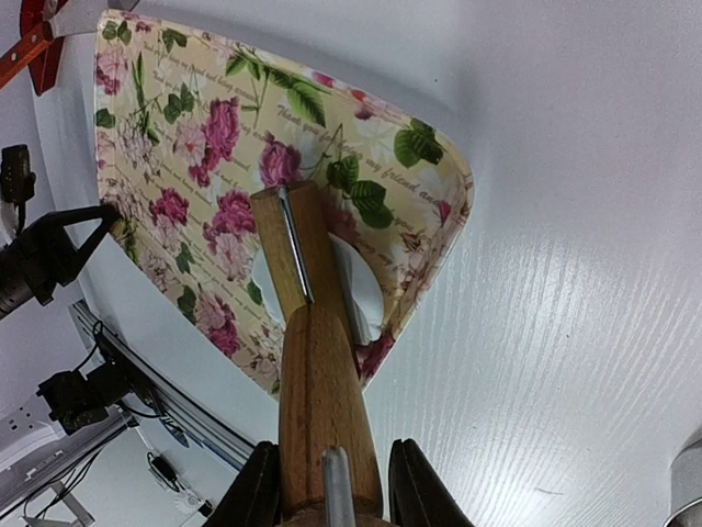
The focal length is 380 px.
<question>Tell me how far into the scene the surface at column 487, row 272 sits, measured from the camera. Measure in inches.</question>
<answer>6 in</answer>
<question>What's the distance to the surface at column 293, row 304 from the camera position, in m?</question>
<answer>0.15 m</answer>
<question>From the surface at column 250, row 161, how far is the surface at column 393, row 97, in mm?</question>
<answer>85 mm</answer>
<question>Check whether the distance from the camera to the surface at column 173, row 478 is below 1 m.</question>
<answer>Yes</answer>
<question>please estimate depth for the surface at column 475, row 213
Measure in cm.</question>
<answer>14 cm</answer>
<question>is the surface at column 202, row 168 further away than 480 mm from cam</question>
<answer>No</answer>
